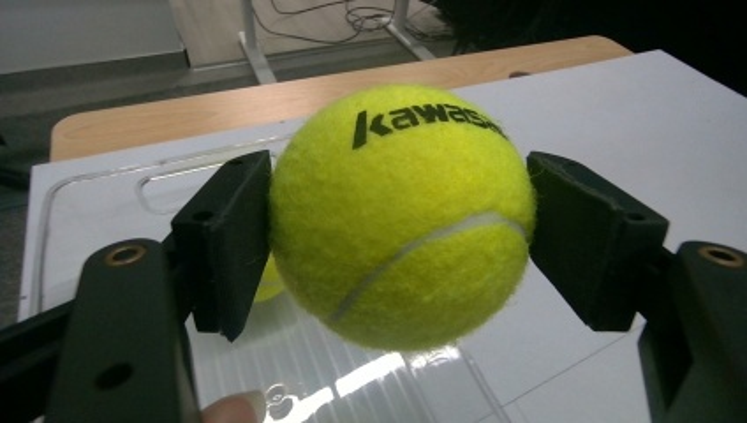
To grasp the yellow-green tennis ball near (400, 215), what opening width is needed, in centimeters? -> 6 cm
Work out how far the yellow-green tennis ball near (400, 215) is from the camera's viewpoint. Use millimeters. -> 66 mm
